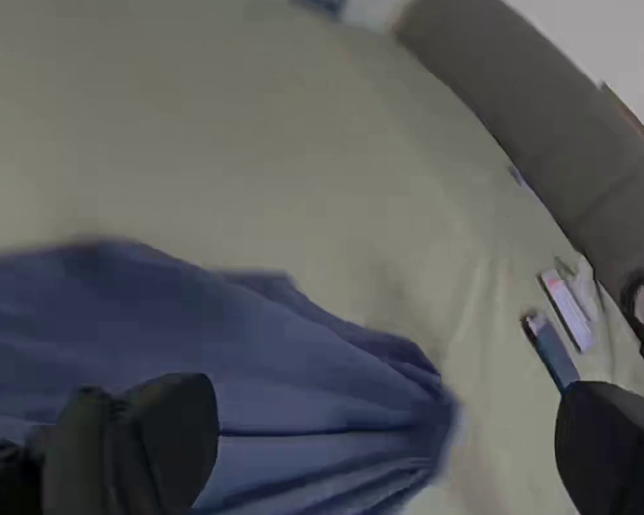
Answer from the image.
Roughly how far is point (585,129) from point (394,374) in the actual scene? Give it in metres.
0.733 metres
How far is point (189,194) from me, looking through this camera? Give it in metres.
0.389 metres
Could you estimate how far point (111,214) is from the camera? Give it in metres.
0.330 metres
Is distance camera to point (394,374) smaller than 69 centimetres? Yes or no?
yes
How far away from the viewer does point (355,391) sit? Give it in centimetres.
32.4 centimetres
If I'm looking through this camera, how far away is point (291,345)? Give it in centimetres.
31.7 centimetres
